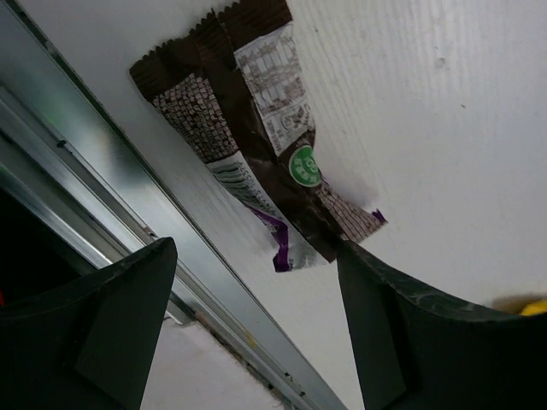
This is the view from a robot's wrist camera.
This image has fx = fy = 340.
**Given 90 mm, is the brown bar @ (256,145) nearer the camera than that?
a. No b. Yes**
a

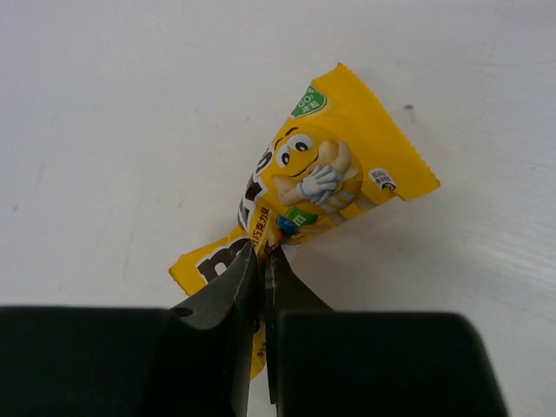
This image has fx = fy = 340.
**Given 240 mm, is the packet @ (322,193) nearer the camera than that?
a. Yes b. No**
a

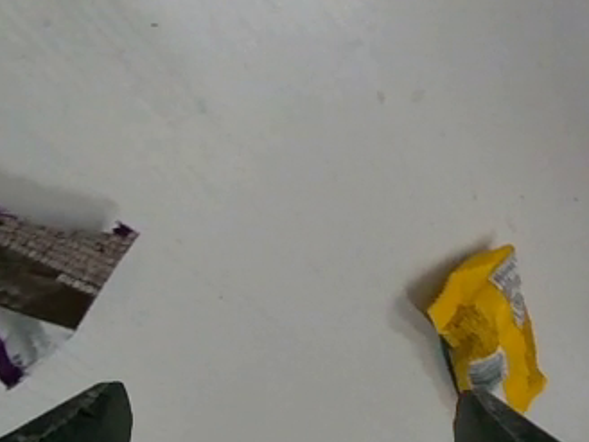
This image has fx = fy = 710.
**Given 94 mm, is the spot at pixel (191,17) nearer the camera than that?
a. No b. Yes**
a

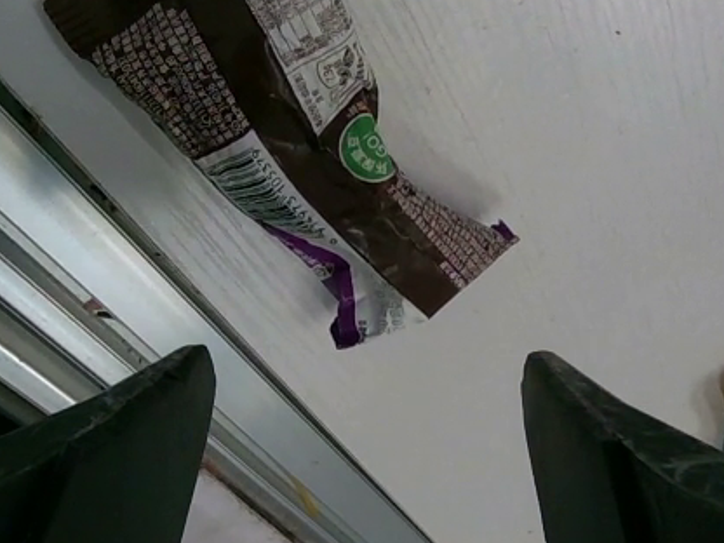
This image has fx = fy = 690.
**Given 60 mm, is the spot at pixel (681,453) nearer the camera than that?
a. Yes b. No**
b

